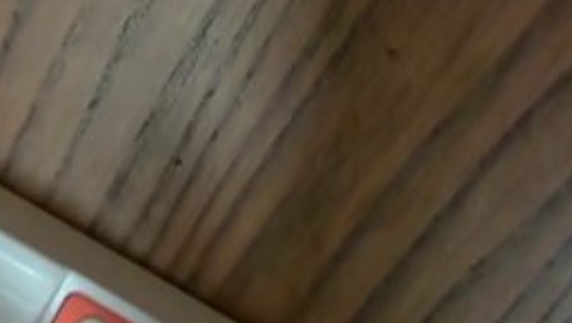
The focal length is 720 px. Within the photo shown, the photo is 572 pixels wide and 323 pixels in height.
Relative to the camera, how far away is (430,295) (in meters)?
0.136

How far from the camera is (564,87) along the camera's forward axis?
0.129 m

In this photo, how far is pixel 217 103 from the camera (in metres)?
0.131

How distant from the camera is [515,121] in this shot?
13.0cm

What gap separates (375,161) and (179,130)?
35 mm

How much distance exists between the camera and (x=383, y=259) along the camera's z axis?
0.135m

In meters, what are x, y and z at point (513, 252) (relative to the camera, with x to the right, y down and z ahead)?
(0.038, 0.016, 0.134)

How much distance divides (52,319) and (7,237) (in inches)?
0.63

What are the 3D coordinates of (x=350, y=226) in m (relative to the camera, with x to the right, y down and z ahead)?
(0.011, 0.012, 0.134)

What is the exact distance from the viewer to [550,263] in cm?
13.5

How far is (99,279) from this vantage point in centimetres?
12.0

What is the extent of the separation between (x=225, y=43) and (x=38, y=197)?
46mm

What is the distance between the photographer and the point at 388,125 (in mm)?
131

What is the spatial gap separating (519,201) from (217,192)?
2.04 inches

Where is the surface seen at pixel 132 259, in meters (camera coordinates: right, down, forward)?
(-0.030, 0.019, 0.136)

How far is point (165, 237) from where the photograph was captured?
135 millimetres

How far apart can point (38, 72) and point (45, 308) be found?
0.145 feet

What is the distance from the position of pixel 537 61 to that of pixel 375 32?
0.085 ft
